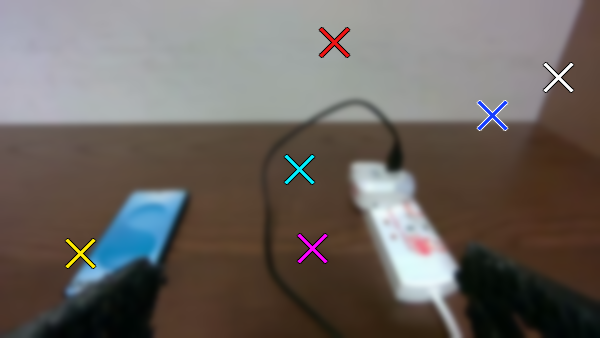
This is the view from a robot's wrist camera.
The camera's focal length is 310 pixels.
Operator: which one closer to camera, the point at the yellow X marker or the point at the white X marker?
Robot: The point at the yellow X marker.
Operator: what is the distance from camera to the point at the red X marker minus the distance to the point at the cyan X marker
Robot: Approx. 0.084 m.
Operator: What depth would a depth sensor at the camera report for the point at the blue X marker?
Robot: Approx. 0.624 m.
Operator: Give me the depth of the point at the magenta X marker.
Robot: Approx. 0.324 m.
